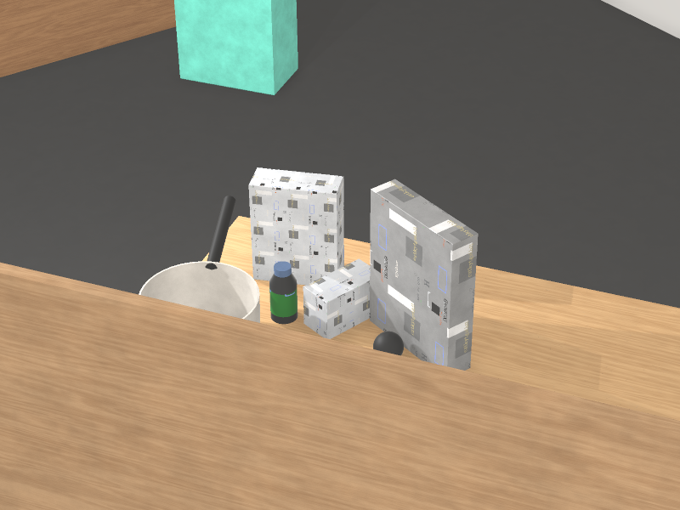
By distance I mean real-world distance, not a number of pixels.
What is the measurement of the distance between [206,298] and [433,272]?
0.44 metres

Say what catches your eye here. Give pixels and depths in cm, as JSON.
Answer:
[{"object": "box", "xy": [297, 223], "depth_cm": 249.8}]

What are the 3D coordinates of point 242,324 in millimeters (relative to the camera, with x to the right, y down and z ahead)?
(-114, 81, 1679)

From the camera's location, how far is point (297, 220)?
2494 mm

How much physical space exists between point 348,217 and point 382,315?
200.4cm

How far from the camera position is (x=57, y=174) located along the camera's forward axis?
4.65 m

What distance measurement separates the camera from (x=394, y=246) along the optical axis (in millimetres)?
2332

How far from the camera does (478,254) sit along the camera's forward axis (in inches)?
167.67

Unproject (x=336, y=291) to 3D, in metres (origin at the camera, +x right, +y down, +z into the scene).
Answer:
(-0.006, 0.063, 2.416)

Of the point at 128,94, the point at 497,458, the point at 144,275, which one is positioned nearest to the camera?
the point at 497,458

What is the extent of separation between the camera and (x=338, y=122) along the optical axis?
4924 mm

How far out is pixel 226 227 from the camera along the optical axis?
2498mm

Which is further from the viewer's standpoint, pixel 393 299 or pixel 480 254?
pixel 480 254

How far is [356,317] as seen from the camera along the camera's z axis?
2462 mm

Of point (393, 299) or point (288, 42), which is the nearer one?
point (393, 299)

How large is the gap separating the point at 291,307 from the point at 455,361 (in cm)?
31.1

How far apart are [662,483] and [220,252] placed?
108.4cm

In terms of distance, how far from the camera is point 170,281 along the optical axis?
2.43m
